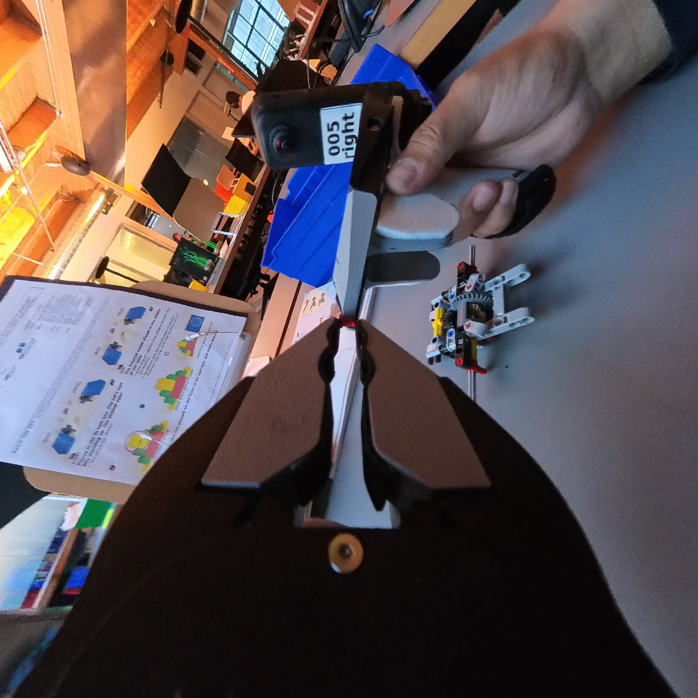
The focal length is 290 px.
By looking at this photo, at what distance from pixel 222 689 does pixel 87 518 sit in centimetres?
201.4

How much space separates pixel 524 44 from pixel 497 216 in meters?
0.080

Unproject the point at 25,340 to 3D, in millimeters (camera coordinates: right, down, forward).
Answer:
(-520, -13, 471)

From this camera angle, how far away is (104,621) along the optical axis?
0.143 ft

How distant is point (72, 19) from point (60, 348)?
5.450 metres

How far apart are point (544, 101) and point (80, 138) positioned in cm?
705.0

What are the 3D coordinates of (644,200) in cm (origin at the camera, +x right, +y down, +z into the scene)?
(17.0, -8.5, 16.8)

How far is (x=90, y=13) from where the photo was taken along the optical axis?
11.140ft

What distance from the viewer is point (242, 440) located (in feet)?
0.243

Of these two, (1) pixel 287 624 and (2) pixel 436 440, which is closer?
(1) pixel 287 624

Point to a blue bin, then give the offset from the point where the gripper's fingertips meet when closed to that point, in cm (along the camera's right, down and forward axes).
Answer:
(306, 226), offset (-5.8, -15.2, 24.7)

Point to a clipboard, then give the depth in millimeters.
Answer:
[113, 377], 448 millimeters

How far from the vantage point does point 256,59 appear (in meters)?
4.990

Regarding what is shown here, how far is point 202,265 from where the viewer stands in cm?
189.1

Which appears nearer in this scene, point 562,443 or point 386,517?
point 562,443

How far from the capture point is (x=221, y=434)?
76 millimetres

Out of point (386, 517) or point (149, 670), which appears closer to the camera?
point (149, 670)

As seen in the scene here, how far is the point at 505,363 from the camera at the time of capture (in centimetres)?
19.7

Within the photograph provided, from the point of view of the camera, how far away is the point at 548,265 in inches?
7.81

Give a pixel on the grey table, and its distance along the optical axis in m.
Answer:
(566,415), 0.159 m
